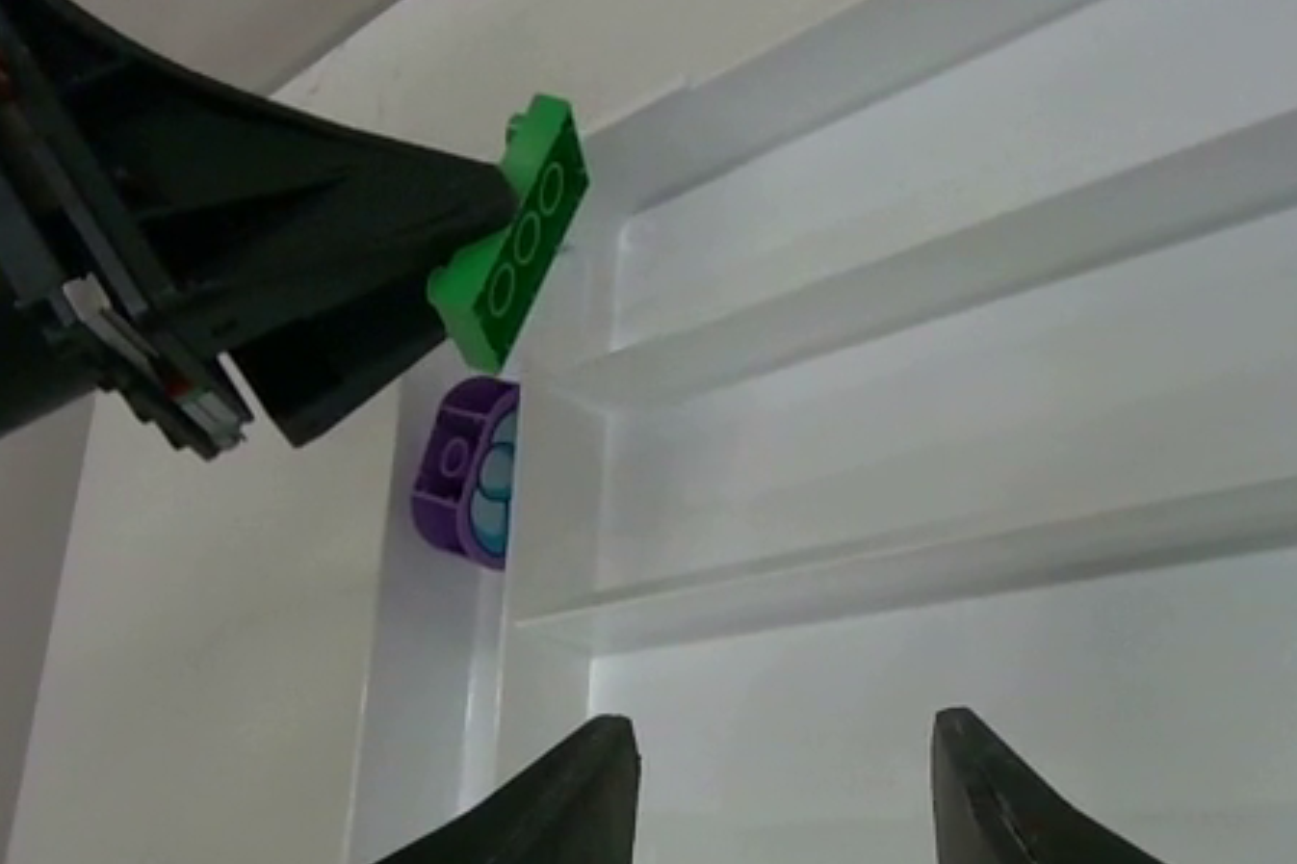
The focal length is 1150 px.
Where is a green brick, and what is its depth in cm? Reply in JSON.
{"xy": [515, 229], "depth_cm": 27.7}
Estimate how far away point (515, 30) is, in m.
0.49
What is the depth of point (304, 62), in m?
0.63
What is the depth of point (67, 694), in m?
0.63
